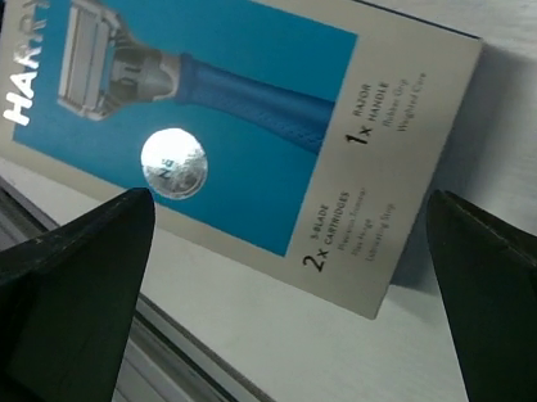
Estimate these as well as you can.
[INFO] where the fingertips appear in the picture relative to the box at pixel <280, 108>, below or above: below
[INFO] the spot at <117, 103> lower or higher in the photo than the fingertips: higher
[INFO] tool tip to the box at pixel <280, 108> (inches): 2
